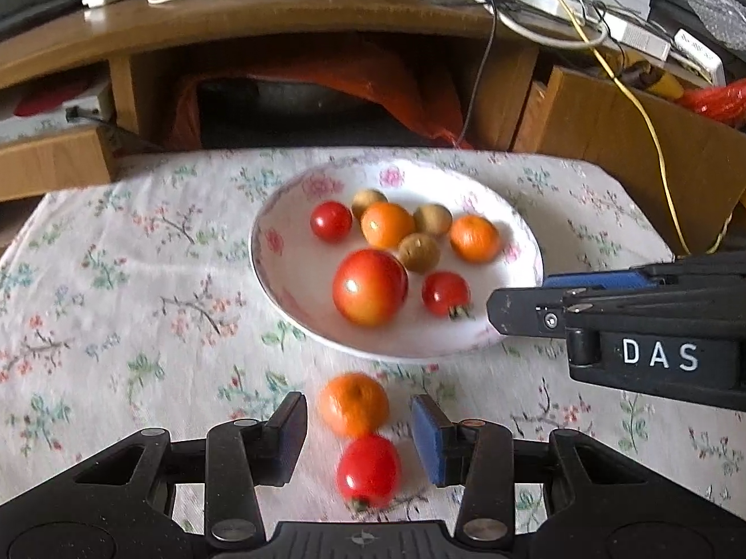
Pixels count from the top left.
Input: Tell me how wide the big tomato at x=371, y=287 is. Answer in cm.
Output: 4.2 centimeters.
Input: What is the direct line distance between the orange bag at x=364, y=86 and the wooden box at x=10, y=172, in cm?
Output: 36.9 centimeters.
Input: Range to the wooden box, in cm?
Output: 29.0 centimeters.
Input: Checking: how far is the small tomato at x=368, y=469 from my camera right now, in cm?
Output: 18.0 centimeters.
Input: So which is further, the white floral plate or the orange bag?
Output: The orange bag.
